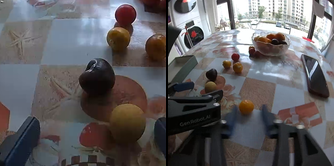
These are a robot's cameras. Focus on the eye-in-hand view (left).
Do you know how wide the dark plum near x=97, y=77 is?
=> 2.5 centimeters.
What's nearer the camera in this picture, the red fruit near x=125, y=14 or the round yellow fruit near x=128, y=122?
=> The round yellow fruit.
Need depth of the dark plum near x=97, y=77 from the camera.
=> 11.5 centimeters.
